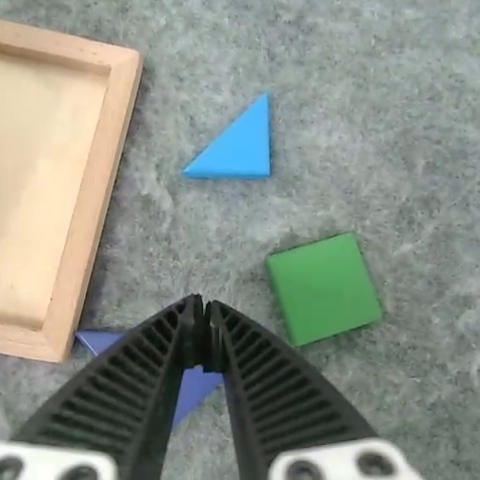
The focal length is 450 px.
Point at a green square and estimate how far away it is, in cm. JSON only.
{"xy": [324, 289], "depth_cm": 17.2}
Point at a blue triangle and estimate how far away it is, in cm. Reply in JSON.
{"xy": [240, 153], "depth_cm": 17.7}
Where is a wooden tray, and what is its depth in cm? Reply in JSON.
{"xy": [21, 108], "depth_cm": 18.0}
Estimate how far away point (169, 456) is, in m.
0.164
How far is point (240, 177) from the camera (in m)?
0.180
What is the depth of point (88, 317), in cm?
17.1
